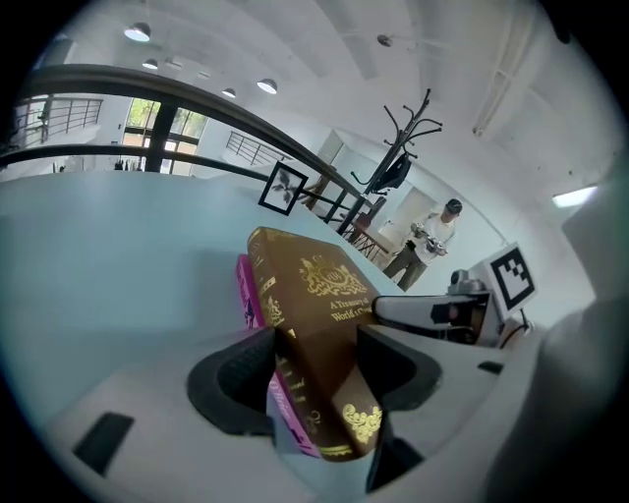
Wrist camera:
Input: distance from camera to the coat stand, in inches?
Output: ~31.4 in
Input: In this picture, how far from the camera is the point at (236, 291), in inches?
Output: ~7.5 in
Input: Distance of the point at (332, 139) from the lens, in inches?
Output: ~145.4 in
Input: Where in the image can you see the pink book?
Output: (244, 290)
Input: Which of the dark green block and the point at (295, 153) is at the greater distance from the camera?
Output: not visible
